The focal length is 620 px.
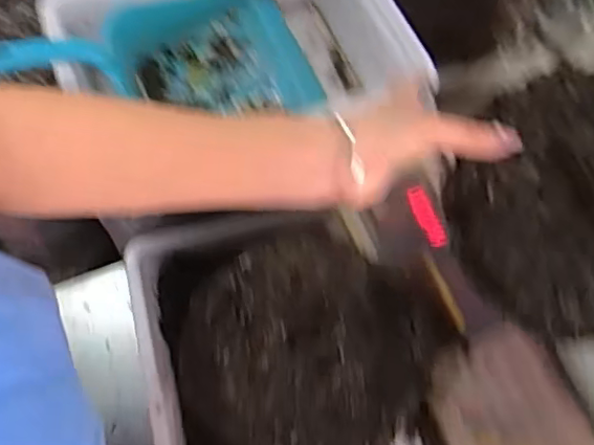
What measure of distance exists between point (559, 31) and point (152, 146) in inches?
25.88

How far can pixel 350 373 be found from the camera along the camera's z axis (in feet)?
1.854

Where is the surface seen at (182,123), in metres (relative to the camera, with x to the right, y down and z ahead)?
(-0.075, -0.065, 0.399)

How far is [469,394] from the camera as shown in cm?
62.3

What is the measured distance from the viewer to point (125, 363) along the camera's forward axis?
79.0 cm

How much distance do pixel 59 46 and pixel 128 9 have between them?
0.168 metres

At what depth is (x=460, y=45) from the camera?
79.5cm

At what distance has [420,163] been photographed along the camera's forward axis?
0.633 metres

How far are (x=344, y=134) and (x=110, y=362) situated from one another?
534 millimetres

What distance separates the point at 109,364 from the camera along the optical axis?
2.588 ft

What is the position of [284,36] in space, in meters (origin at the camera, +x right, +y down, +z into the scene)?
(-0.017, -0.231, 0.761)

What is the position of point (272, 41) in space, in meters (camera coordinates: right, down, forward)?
(-0.031, -0.223, 0.756)

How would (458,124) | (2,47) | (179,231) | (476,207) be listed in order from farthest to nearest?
(179,231)
(2,47)
(476,207)
(458,124)

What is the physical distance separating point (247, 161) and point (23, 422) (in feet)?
0.655

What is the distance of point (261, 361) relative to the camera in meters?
0.561

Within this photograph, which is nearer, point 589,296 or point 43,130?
point 43,130

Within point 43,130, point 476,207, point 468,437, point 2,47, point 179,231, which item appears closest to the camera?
point 43,130

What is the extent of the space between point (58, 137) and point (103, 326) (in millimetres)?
466

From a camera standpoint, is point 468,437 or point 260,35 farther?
point 260,35

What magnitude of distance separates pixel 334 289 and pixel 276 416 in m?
0.125

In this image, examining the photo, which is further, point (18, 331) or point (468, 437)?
point (468, 437)

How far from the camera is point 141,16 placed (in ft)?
2.365

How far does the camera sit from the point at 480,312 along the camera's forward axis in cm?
62.4
